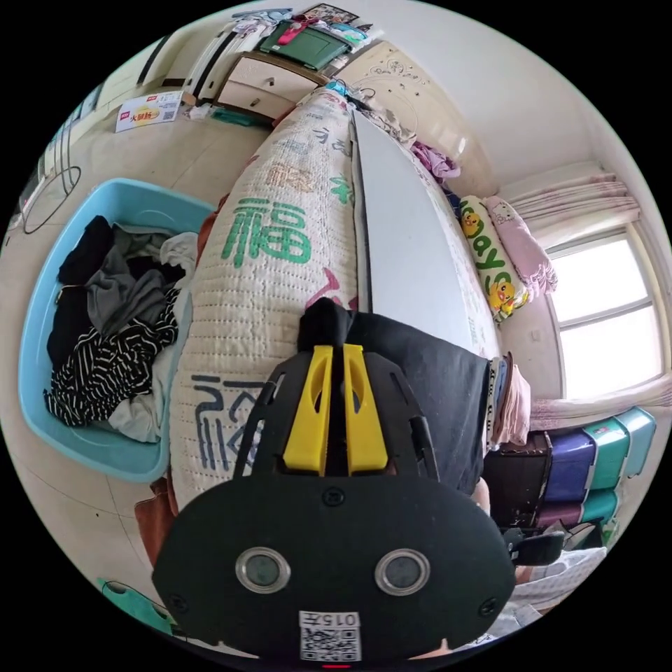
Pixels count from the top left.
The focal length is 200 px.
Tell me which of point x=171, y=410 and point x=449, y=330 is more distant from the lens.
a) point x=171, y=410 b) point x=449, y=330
b)
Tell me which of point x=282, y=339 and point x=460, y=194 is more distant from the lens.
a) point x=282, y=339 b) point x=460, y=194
b)
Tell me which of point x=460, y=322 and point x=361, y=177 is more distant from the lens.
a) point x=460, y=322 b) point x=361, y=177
a)
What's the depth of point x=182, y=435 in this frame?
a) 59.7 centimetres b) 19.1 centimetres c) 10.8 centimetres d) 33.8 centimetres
c)
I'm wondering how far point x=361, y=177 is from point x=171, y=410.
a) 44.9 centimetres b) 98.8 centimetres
a)
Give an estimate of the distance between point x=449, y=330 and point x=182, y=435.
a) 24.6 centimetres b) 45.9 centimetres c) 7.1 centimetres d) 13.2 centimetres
b)
